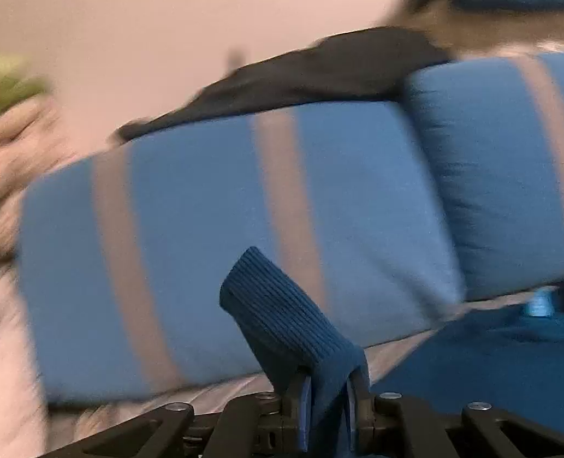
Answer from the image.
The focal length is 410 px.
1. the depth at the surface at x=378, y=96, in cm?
52.2cm
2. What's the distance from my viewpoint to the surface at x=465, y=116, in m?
0.469m
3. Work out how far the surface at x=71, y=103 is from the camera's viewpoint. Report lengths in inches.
31.2in
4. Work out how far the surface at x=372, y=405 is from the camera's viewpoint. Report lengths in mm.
99mm
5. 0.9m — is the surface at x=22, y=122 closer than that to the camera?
Yes
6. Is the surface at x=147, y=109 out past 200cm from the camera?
No
